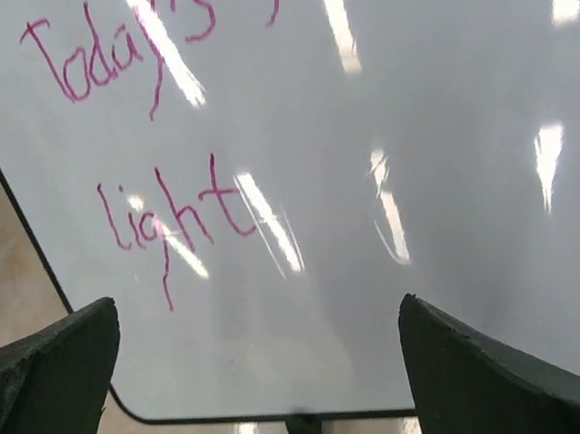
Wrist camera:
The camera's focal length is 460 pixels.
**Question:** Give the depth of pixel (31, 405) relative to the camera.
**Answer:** About 8.8 cm.

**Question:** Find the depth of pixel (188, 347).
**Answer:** About 29.4 cm.

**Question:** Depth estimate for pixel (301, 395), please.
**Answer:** About 27.5 cm.

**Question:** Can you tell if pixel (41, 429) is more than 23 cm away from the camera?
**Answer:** No.

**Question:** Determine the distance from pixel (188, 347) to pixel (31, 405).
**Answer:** About 21.1 cm.

